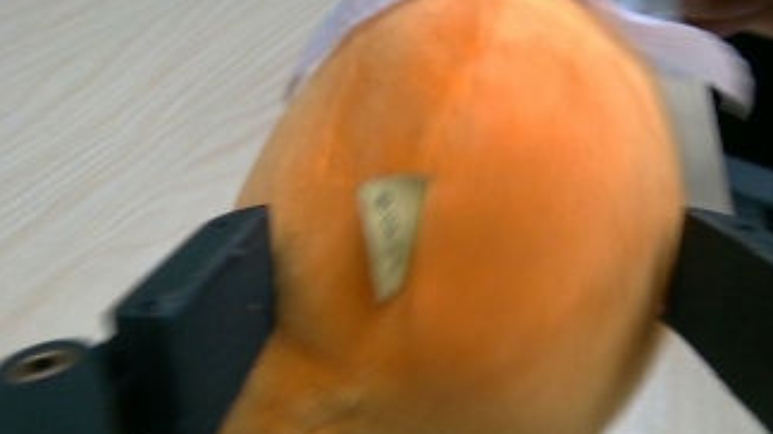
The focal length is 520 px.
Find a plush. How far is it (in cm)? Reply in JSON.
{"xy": [449, 382], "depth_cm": 8.2}
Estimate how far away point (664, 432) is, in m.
0.17
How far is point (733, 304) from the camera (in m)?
0.08
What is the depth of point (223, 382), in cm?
7.2
